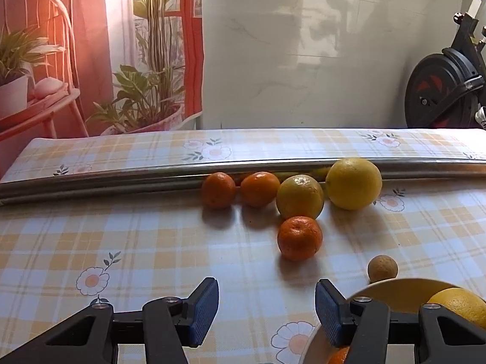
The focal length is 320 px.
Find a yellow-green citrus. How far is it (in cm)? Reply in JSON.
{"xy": [299, 197], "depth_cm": 29.4}
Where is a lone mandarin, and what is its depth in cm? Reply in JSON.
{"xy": [299, 238], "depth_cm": 26.2}
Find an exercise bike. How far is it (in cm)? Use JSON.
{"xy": [455, 88], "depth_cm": 102.7}
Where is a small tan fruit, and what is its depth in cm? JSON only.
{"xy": [382, 268], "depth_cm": 25.0}
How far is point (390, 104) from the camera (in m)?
1.54
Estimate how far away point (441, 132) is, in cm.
55.2
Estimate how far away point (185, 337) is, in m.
0.09
